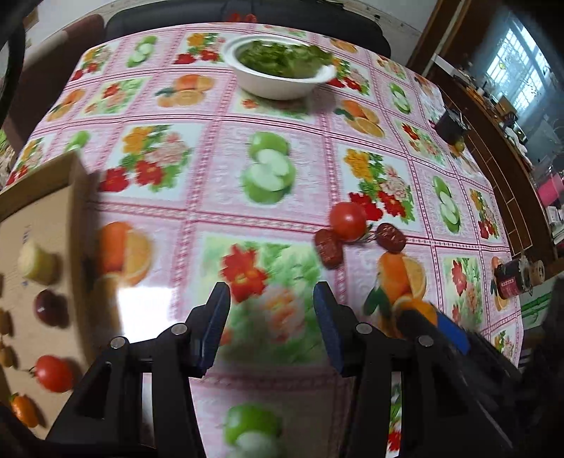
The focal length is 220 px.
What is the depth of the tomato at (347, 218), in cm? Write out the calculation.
Actual span ≈ 3.0 cm
Edges: (347, 202), (347, 241)
Apparent span = 241 − 202 = 39 px
Depth = focal length × actual span / apparent span = 220 × 3.0 / 39 = 16.9 cm
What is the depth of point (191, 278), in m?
0.15
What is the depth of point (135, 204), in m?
0.16
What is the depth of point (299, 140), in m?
0.22
